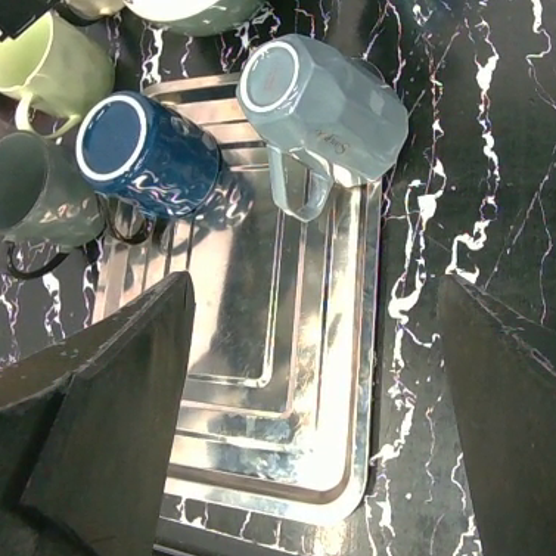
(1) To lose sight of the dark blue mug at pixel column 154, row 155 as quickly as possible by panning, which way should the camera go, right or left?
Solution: Right.
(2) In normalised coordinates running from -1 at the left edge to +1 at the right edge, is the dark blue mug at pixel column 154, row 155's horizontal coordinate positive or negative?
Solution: Negative.
